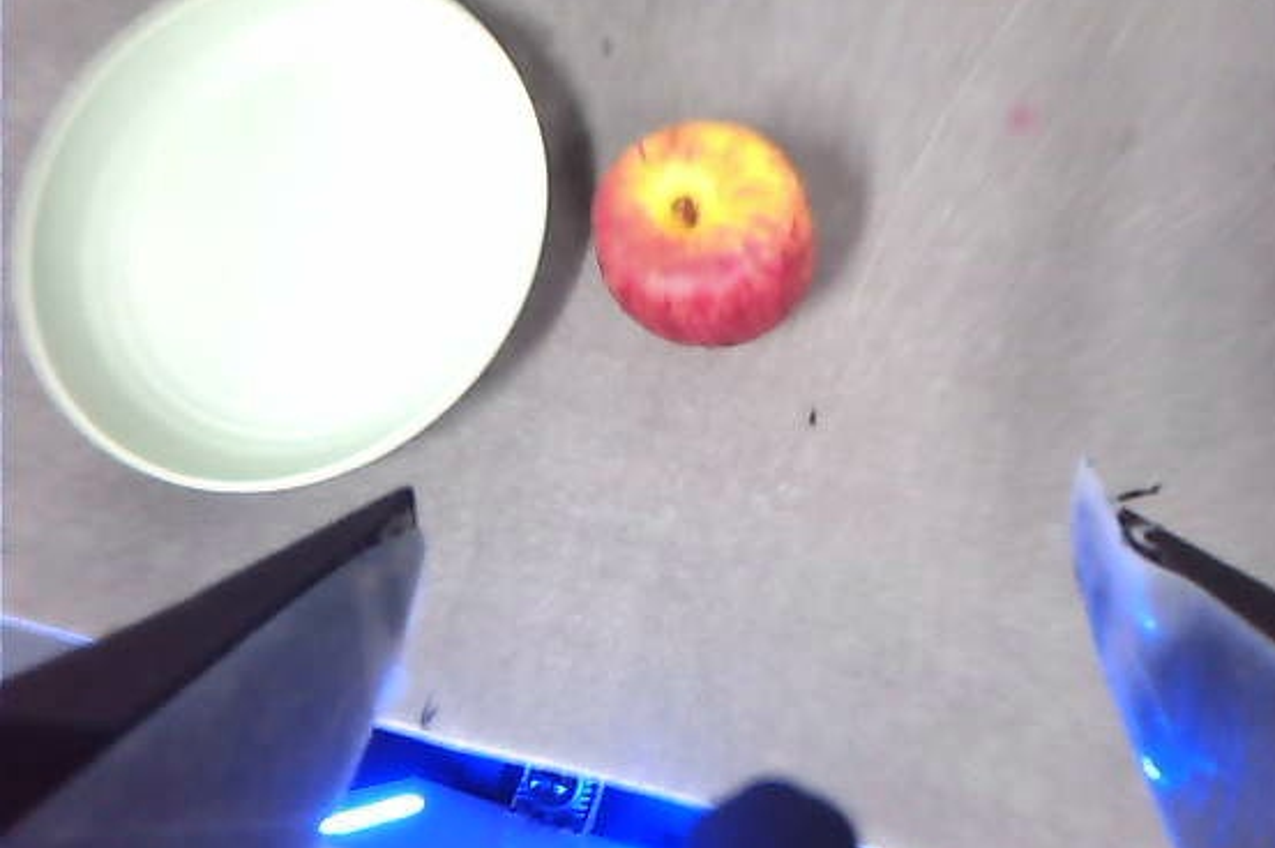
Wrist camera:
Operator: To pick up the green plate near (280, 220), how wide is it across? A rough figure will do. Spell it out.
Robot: twenty centimetres
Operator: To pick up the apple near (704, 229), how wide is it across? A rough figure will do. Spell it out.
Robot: seven centimetres
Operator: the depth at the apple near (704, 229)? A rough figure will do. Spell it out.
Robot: thirty-two centimetres
